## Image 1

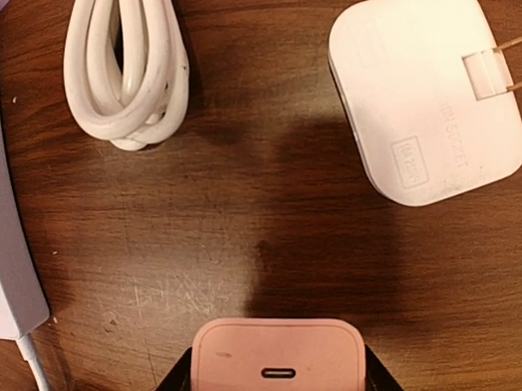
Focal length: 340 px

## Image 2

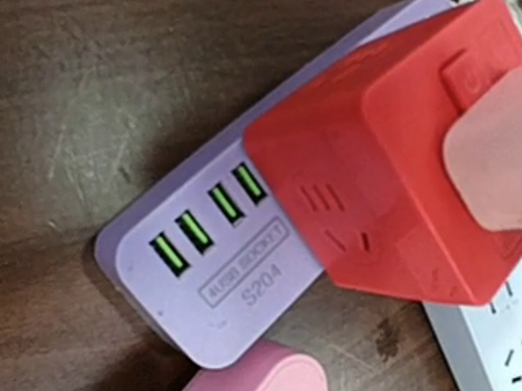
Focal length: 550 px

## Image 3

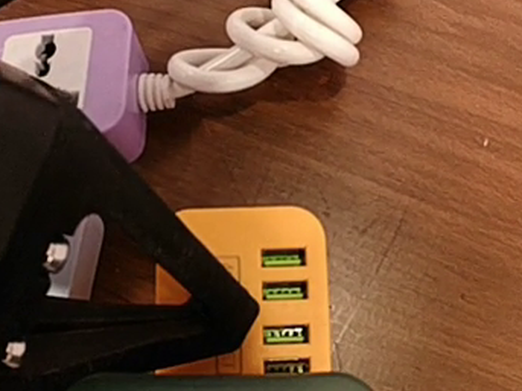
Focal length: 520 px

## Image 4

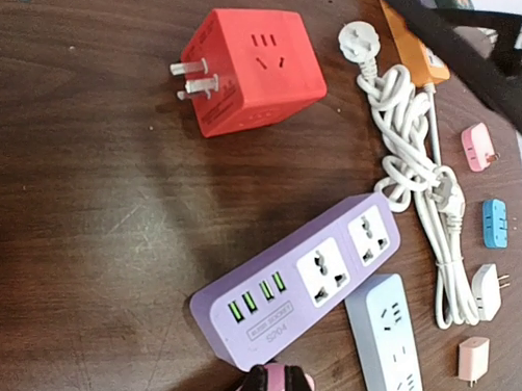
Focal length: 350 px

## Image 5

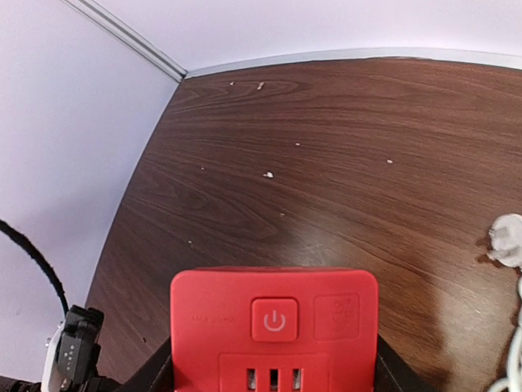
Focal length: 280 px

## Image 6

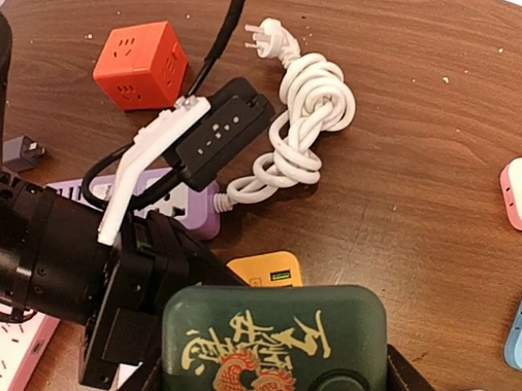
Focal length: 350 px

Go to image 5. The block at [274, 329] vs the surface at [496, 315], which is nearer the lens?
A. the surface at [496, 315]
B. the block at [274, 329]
B.
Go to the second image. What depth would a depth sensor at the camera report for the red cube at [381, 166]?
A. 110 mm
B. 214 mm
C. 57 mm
A.
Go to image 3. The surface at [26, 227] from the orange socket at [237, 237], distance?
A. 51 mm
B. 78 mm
B.
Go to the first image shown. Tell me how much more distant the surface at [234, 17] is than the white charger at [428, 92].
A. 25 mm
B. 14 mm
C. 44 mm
A.
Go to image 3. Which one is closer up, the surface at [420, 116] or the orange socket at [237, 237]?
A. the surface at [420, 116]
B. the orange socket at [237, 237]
B.
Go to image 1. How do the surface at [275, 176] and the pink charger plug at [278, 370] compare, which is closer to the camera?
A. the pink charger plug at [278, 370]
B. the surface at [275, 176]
A.
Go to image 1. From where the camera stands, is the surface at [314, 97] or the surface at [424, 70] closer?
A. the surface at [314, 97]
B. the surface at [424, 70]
B.
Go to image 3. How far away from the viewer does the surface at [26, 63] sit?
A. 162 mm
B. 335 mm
A.
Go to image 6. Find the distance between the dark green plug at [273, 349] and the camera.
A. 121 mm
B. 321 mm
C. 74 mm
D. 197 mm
C.
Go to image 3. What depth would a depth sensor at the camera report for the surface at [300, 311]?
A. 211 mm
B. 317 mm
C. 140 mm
C.
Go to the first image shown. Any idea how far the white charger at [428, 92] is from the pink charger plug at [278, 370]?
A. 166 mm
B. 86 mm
B.
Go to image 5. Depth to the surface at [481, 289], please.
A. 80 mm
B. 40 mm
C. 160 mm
C.
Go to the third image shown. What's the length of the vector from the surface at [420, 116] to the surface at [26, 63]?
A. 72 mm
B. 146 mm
B.
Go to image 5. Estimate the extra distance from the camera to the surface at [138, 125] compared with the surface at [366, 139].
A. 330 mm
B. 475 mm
A.
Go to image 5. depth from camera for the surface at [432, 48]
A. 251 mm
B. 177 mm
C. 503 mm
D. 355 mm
A.
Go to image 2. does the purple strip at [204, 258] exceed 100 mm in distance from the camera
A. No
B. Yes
B.
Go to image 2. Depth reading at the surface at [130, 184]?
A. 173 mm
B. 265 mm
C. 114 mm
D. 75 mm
A.
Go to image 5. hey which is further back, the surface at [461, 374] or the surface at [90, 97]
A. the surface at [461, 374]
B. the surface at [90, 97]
B.
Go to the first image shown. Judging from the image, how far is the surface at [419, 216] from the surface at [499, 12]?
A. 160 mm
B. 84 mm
B.
